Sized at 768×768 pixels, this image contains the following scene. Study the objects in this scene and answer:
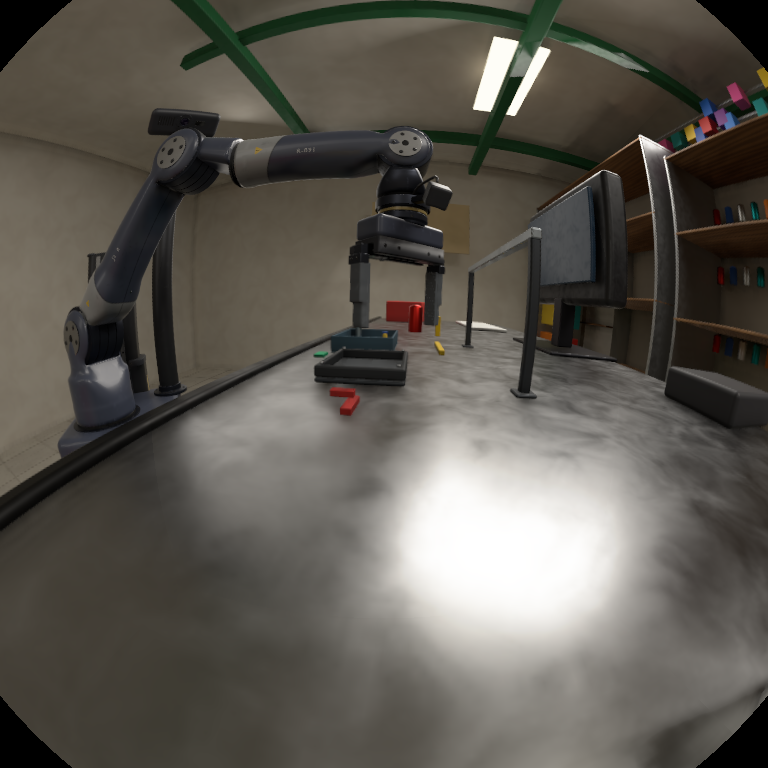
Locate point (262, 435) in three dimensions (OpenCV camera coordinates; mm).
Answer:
(-108, 46, 247)

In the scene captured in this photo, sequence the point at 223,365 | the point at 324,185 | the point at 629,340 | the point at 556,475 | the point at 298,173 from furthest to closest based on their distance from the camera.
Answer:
the point at 223,365, the point at 324,185, the point at 629,340, the point at 298,173, the point at 556,475

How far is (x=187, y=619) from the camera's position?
0.074 metres

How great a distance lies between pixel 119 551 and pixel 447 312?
441.4cm

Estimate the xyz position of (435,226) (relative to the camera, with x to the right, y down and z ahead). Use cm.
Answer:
(67.2, -205.7, 348.4)

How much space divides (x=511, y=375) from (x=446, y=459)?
0.340 meters

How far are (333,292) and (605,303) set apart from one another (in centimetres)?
410.9

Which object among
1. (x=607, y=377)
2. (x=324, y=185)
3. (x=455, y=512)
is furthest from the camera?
(x=324, y=185)

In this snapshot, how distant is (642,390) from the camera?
1.390 ft

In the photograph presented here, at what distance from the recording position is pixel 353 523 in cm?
14.8

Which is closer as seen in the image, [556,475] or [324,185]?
[556,475]

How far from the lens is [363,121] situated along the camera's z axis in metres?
2.574

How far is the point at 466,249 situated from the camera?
352.4cm

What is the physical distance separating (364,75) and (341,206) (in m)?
2.285

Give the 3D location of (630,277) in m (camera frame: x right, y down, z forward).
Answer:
(2.659, -1.149, 2.296)

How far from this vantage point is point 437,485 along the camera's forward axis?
7.30 inches

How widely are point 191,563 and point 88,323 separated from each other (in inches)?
20.15

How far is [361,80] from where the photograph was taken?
178.6 centimetres

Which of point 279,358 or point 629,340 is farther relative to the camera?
point 629,340

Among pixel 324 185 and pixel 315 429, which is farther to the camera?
pixel 324 185

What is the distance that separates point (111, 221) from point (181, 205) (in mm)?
1597

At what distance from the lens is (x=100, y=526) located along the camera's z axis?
104mm

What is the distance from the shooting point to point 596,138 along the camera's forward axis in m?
2.001
